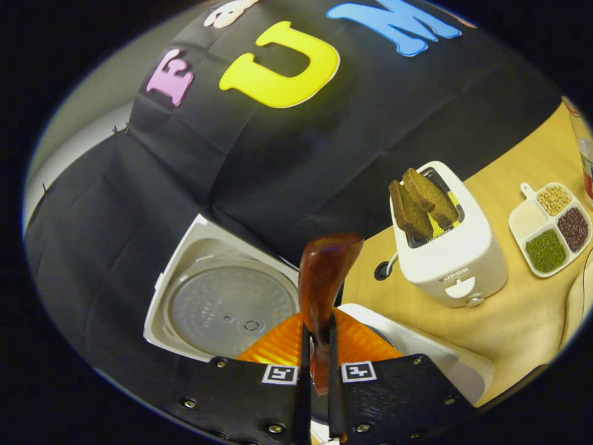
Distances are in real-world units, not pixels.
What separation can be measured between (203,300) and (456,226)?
16.71 inches

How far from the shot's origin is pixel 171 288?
0.278 meters

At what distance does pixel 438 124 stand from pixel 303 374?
63.8cm

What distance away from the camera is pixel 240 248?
1.079 ft

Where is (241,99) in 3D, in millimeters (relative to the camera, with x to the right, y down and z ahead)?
(-199, -467, 530)

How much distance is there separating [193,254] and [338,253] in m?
0.282

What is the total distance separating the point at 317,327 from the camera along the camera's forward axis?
103 mm

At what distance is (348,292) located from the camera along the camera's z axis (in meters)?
0.555

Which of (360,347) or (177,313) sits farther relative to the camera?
(177,313)

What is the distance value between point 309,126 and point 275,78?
0.213m

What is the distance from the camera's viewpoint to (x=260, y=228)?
91.1 cm

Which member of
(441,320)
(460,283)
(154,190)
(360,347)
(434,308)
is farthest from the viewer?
(154,190)

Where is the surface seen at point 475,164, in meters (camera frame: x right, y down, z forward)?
(0.548, -0.213, 0.397)

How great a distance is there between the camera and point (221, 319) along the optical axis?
331 millimetres

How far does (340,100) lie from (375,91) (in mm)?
106

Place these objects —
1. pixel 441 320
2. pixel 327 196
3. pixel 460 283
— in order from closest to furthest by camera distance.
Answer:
pixel 460 283
pixel 441 320
pixel 327 196

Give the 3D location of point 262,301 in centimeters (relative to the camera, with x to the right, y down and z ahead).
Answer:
(-7.0, 17.4, 36.0)

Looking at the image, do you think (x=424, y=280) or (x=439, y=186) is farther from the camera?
(x=439, y=186)

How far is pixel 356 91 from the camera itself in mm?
416

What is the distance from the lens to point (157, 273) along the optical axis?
27.15 inches

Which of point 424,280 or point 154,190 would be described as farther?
point 154,190

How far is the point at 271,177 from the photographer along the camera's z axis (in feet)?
2.335

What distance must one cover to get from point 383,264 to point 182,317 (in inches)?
20.30
